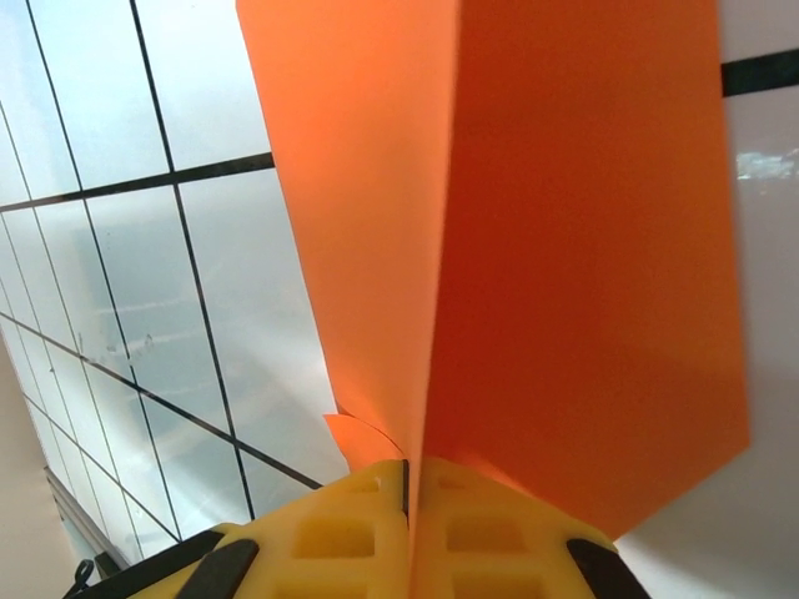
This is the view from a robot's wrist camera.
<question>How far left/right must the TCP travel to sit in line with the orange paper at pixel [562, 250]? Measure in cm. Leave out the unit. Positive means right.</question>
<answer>2.3</answer>
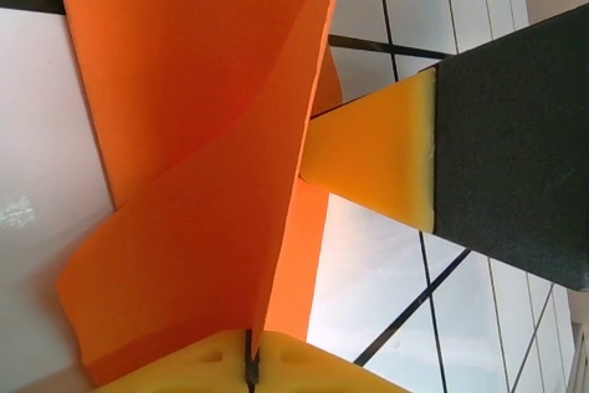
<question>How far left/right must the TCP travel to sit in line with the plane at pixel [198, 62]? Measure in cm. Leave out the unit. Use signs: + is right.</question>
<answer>-1.0</answer>
